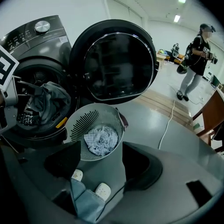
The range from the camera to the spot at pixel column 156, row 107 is thirty-three inches.
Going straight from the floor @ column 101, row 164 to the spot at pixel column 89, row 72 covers twenty-four inches.
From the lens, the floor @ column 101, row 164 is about seventeen inches away.
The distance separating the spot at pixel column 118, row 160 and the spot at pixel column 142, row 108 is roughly twenty-three inches.
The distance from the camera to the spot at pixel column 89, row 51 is seven inches.
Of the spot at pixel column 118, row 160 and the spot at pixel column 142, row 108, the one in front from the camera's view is the spot at pixel column 118, row 160.
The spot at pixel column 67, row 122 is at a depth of fourteen inches.
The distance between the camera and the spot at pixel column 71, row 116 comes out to fifteen inches.
